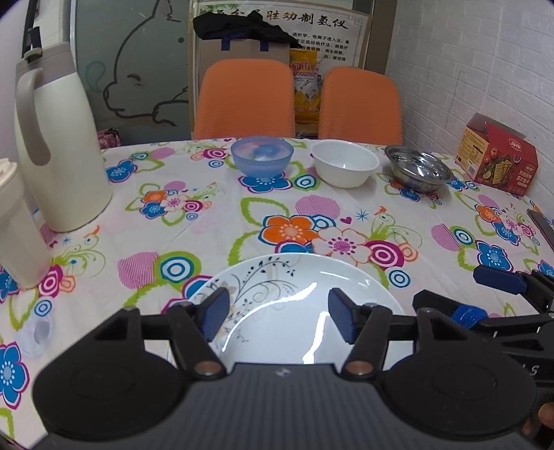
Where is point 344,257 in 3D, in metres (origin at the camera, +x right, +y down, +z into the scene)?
(0.067, 0.031, 0.292)

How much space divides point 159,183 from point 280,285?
28.0cm

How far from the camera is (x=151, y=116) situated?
1277 millimetres

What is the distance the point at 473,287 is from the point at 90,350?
14.63 inches

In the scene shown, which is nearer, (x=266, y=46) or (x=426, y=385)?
(x=426, y=385)

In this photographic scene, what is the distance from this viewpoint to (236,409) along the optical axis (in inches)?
1.76

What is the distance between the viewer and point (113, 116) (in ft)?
3.953

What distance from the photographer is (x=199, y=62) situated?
95.6cm

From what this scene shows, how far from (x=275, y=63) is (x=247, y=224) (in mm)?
767

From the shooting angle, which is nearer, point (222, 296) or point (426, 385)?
point (426, 385)

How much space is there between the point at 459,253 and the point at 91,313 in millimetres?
467

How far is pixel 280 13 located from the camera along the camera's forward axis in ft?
3.203

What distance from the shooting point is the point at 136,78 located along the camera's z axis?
3.615ft

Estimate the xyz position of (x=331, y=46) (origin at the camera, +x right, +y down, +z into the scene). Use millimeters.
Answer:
(244, -998, 1124)

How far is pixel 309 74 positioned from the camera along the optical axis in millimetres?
1142

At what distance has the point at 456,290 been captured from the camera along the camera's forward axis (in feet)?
0.862

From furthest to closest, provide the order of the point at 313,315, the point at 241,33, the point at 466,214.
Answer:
the point at 241,33 > the point at 466,214 > the point at 313,315

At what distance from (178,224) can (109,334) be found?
25.5 cm

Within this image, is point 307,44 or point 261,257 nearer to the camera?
point 261,257

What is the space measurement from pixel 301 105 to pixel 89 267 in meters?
1.210

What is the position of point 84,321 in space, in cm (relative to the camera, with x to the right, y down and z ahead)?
(-20.4, 9.2, 18.8)

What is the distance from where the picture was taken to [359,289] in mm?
206

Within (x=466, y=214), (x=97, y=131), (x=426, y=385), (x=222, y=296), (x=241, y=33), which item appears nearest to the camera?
(x=426, y=385)
